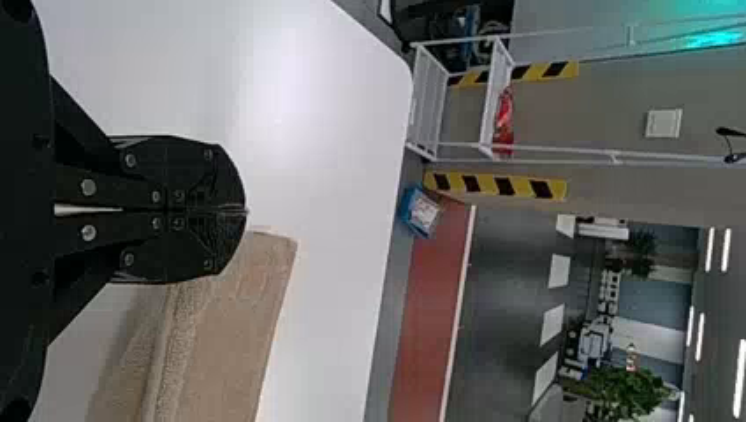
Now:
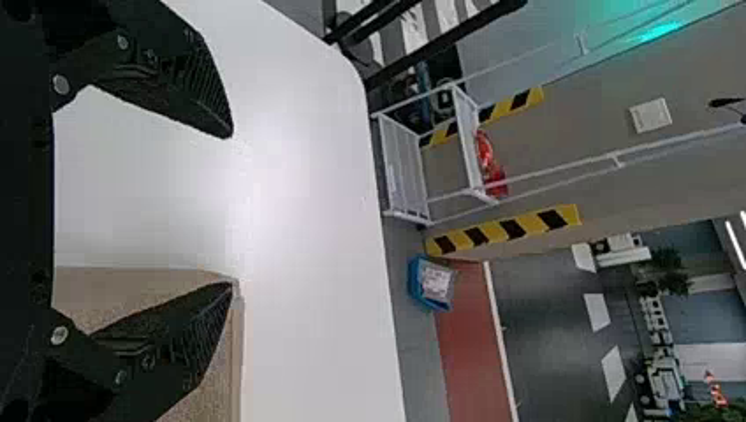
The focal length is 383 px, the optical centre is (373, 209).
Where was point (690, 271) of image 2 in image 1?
[658, 259]
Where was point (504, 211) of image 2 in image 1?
[502, 170]
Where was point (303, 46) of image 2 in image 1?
[379, 57]
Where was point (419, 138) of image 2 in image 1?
[449, 76]
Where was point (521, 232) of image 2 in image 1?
[511, 192]
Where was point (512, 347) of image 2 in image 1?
[472, 281]
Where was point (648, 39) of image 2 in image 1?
[694, 47]
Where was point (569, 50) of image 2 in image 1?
[617, 36]
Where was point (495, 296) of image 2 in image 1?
[472, 237]
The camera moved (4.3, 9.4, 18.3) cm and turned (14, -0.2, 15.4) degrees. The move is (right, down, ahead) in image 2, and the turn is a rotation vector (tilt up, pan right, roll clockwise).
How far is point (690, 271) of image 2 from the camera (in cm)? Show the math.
In image 1: (658, 259)
Lens distortion: small
Without the rotation = (658, 259) rotated by (-14, 0.2, -15.4) degrees = (687, 275)
Parallax in y = 275 - 271 = 4 px, too small to triangulate
Depth by eye ≈ 1139.0 cm
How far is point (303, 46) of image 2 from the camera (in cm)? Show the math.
In image 1: (379, 57)
Lens distortion: small
Without the rotation = (379, 57) rotated by (-14, 0.2, -15.4) degrees = (354, 160)
Parallax in y = 160 - 46 = 114 px
Pixels from centre = 160 - 209 = -49 px
Depth = (focal length · move down - pixels from centre · move ahead) / parallax = (383 · 9.4 - (-49) · 18.3) / 114 = (3600.2 - (-896.7)) / 114 = 4496.9 / 114 = 39.4 cm
